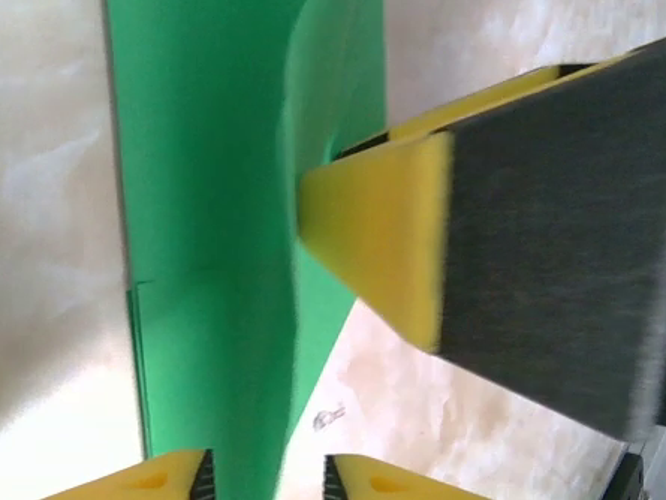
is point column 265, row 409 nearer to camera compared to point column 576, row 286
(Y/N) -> N.
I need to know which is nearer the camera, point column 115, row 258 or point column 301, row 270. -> Point column 115, row 258 is closer to the camera.
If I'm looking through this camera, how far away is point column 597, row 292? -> Point column 597, row 292 sits about 88 millimeters away.
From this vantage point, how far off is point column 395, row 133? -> It's 159 millimeters away.
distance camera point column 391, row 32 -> 183 millimeters, roughly.
